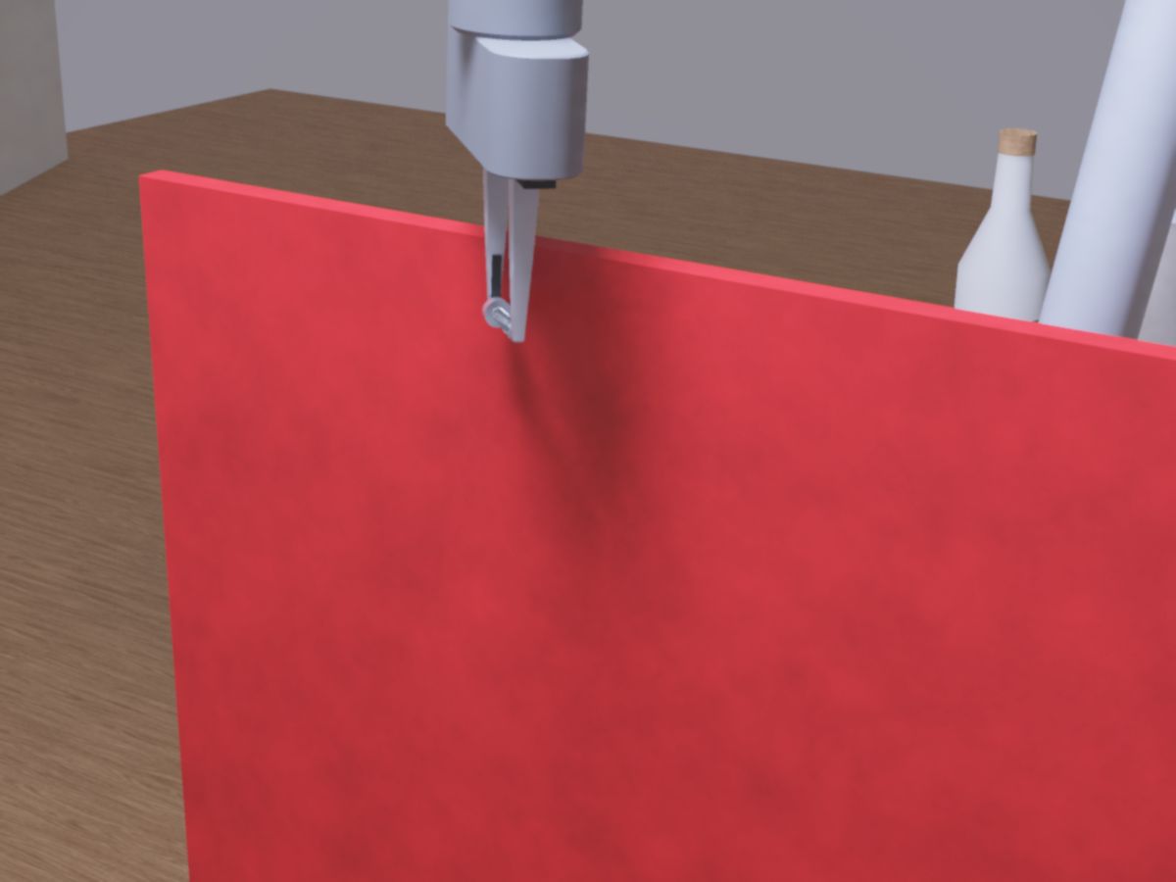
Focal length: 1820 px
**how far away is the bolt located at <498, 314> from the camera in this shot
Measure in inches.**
From where the picture was taken, the bolt located at <498, 314> is about 38.3 in away.

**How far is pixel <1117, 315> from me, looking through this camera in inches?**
Pixel <1117, 315> is at a depth of 40.3 in.

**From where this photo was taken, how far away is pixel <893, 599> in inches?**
The distance between the camera and pixel <893, 599> comes out to 36.9 in.

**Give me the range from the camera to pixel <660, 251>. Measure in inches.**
The range from the camera to pixel <660, 251> is 207.7 in.

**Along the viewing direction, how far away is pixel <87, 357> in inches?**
The camera sees pixel <87, 357> at a depth of 168.8 in.

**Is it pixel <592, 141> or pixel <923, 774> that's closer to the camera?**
Measured from the camera, the closer of pixel <592, 141> and pixel <923, 774> is pixel <923, 774>.

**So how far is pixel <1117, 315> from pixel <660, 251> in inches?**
The 3D distance between pixel <1117, 315> and pixel <660, 251> comes to 168.4 in.

